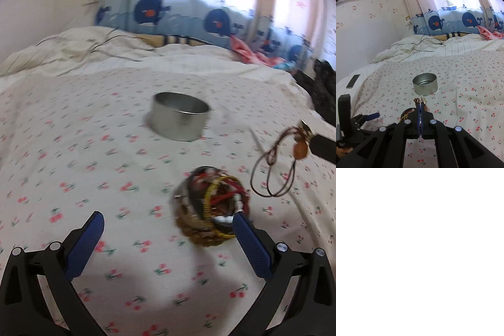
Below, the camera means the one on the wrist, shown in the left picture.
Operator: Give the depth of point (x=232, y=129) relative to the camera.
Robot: 27.4 cm
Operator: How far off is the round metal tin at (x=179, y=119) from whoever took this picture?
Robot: 22.1 cm
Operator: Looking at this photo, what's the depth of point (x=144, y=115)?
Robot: 28.4 cm
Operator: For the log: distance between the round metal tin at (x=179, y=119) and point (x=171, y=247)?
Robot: 16.8 cm
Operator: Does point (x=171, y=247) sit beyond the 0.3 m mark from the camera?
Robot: no
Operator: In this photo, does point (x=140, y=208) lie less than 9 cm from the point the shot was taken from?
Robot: no
